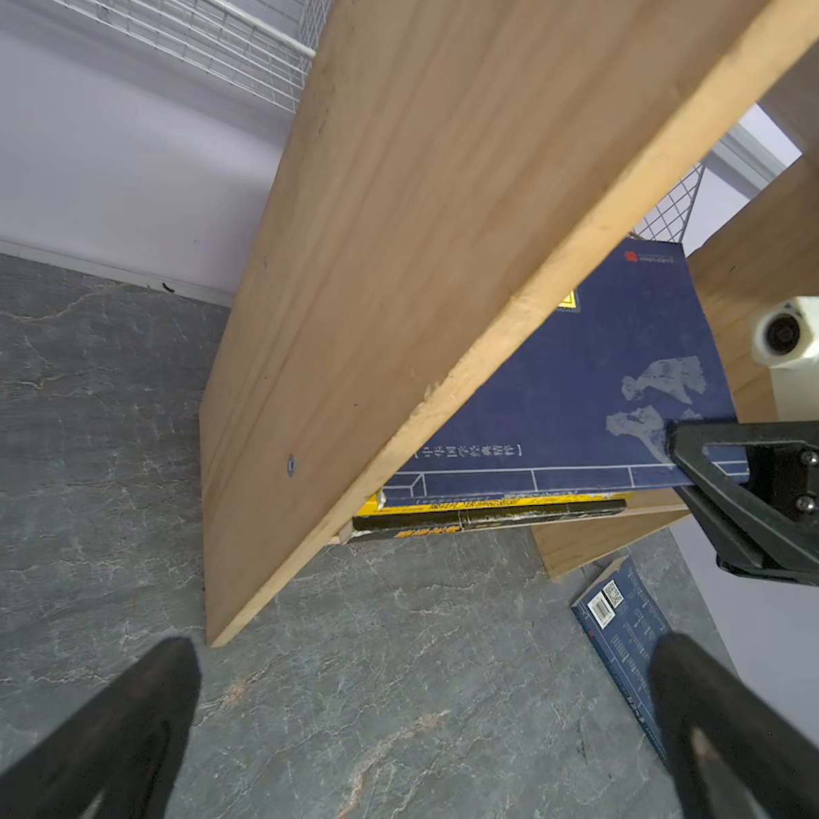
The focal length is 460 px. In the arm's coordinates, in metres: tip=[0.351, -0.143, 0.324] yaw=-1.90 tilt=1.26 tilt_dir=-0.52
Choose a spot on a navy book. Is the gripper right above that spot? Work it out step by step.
Navy book: at (559, 428)
Going straight down, the gripper lands at: (165, 796)
Error right in the picture ≈ 0.088 m
Error up in the picture ≈ 0.107 m
Picture right, in the arm's axes = (cos(yaw), sin(yaw)) = (cos(-1.90), sin(-1.90)) = (-0.323, -0.946)
Picture up, in the arm's axes = (-sin(yaw), cos(yaw)) = (0.946, -0.323)
Move = error right × picture right + error up × picture up = 0.088 × (-0.323, -0.946) + 0.107 × (0.946, -0.323) = (0.073, -0.118) m
Goal = tip + move = (0.351, -0.143) + (0.073, -0.118) = (0.424, -0.261) m
Distance to move = √(0.073² + (-0.118)²) = 0.139 m
Lined up (within 0.02 m)? 0.139 ≥ 0.02, so no
